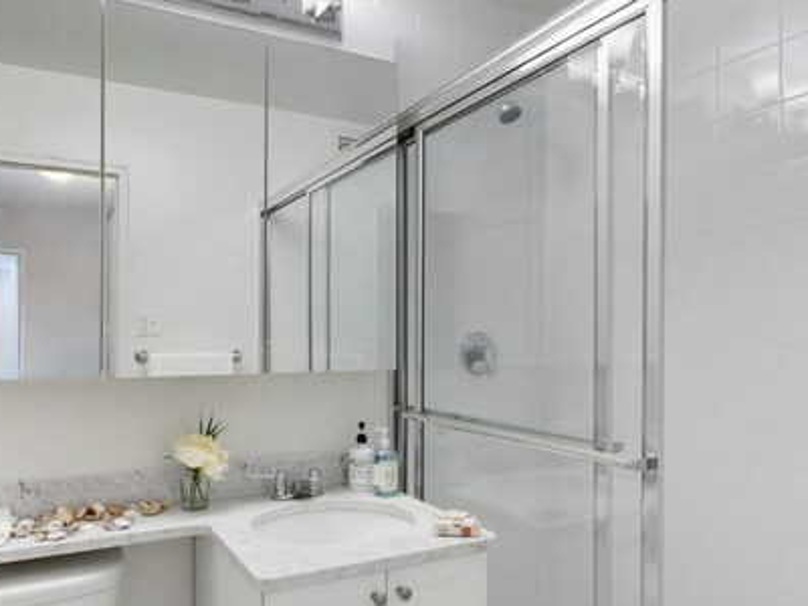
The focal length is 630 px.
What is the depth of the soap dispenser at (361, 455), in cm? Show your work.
Endpoints: (362, 420), (358, 491)
Physical size ≈ 20.6 cm
Apparent size = √((362 − 358)² + (491 − 420)²) = 71 px
Depth = focal length × physical size / apparent size = 630 × 20.6 / 71 = 182.8 cm
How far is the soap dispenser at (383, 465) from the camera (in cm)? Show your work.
Endpoints: (385, 427), (385, 496)
Physical size ≈ 19.5 cm
Apparent size = 496 − 427 = 69 px
Depth = focal length × physical size / apparent size = 630 × 19.5 / 69 = 178.0 cm
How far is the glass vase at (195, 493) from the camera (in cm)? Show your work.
Endpoints: (195, 471), (195, 511)
Physical size ≈ 10.4 cm
Apparent size = 511 − 471 = 40 px
Depth = focal length × physical size / apparent size = 630 × 10.4 / 40 = 163.8 cm
